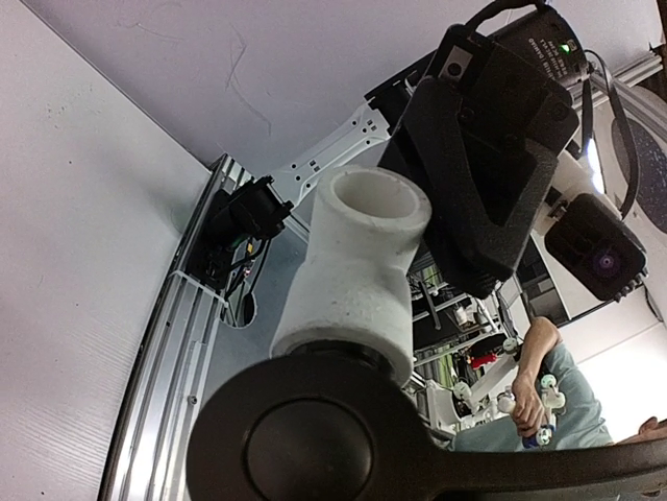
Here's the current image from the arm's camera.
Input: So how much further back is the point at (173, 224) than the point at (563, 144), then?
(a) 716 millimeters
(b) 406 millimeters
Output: (b)
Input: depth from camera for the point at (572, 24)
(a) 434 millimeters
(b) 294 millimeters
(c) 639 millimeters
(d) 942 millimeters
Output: (a)
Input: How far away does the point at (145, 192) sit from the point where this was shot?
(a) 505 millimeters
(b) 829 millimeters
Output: (a)
